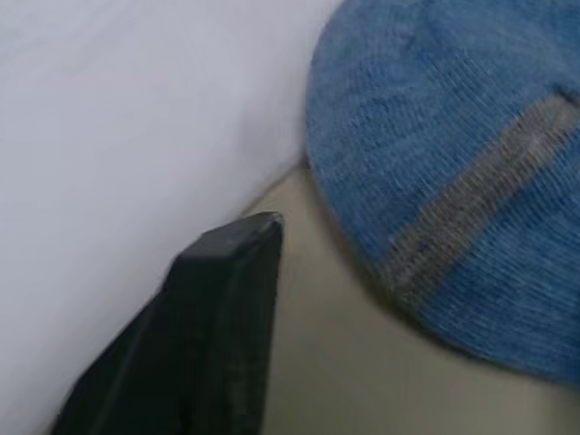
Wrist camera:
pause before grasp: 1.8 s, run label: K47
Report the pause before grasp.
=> 1.8 s
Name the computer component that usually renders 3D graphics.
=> The GPU
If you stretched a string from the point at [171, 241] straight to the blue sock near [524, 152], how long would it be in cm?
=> About 5.3cm.
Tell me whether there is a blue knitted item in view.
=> Yes, there is.
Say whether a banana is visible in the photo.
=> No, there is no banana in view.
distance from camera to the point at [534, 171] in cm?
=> About 8.8cm.
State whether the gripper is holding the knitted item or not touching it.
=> Not touching it
